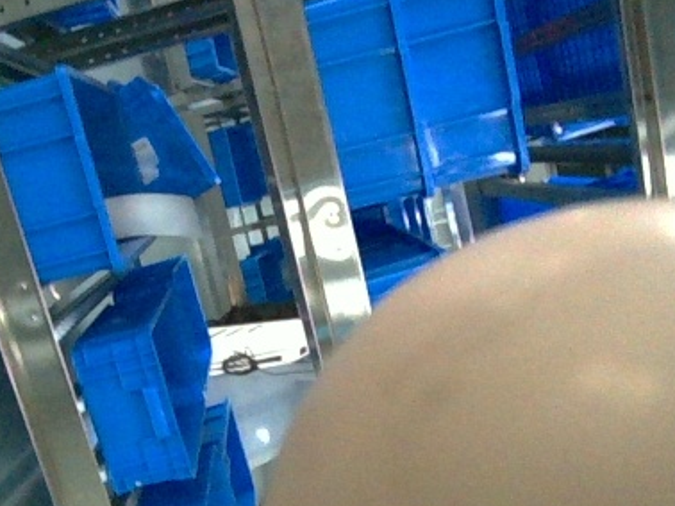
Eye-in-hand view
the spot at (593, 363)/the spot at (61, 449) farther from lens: The spot at (61, 449)
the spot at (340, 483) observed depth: 6.8 centimetres
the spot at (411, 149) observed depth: 118.3 centimetres
